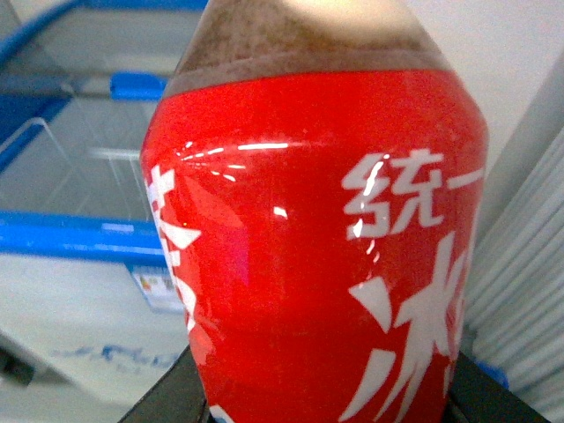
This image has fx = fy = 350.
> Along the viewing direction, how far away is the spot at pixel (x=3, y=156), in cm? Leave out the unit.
53.1
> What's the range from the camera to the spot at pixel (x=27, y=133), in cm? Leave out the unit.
56.9
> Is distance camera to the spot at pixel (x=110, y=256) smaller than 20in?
yes
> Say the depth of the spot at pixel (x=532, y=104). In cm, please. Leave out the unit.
82.0
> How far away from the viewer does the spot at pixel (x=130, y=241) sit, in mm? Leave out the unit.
367
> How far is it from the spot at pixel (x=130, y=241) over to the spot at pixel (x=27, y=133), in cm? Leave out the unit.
36.6
